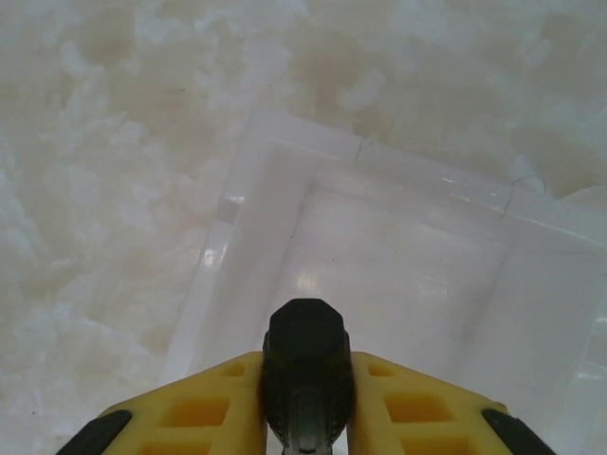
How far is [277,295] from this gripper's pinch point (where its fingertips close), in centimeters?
10.0

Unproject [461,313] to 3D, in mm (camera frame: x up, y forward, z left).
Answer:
(-39, 177, -75)

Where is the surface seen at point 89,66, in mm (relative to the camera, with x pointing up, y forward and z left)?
(98, 220, 128)

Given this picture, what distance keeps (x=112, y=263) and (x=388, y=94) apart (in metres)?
0.178

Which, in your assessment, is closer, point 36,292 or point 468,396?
point 468,396

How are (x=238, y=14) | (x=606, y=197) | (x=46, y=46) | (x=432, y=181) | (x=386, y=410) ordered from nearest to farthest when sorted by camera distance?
(x=386, y=410), (x=432, y=181), (x=606, y=197), (x=238, y=14), (x=46, y=46)

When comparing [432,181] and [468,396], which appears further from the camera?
[432,181]

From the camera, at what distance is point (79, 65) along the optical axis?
0.727 feet

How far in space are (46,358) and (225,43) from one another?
21.0 cm

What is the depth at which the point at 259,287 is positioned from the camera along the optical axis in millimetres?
173

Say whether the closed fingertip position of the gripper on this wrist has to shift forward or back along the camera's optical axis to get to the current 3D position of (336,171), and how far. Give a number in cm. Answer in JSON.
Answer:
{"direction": "forward", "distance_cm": 2.5}

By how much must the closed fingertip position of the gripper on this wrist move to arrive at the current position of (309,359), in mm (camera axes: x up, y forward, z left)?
(12, -25, 0)

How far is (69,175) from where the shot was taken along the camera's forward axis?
220 millimetres

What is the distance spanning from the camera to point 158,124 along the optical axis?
0.692 feet

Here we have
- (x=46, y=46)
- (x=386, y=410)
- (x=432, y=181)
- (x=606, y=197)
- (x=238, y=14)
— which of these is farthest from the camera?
(x=46, y=46)

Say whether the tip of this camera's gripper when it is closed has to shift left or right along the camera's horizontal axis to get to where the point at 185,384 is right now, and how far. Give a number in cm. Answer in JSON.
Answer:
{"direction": "left", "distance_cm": 2.4}

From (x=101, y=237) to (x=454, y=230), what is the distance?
0.193 m

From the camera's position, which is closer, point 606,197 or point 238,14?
point 606,197

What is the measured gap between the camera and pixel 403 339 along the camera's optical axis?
181mm

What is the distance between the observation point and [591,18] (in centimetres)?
17.4

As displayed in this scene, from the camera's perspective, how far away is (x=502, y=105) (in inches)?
7.06

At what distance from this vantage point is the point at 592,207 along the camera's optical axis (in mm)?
171

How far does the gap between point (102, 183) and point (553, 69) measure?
9.62 inches

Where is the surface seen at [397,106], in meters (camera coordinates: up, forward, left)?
(0.063, 0.188, -0.048)

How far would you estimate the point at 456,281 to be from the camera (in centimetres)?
17.8

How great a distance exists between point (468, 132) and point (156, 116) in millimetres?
168

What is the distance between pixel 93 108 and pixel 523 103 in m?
0.234
